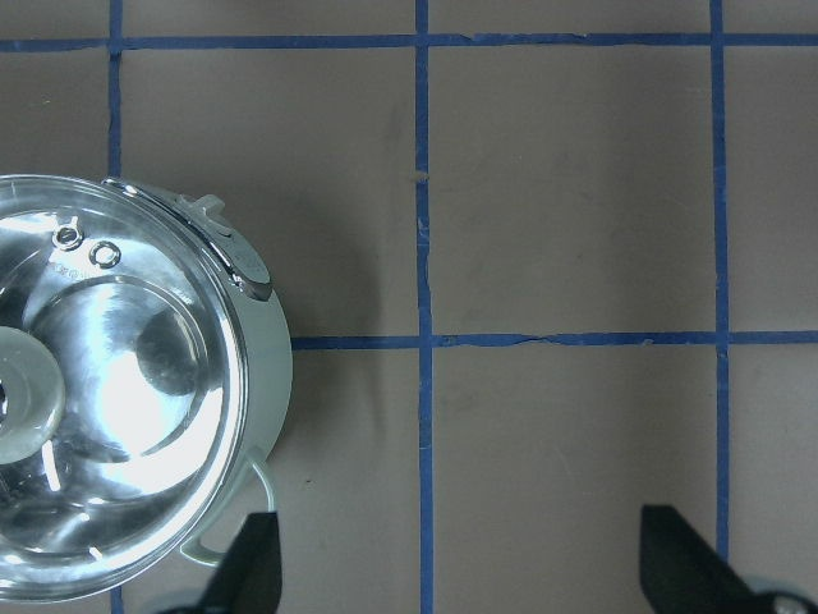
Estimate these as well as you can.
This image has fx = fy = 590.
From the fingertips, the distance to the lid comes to 31.9 centimeters.
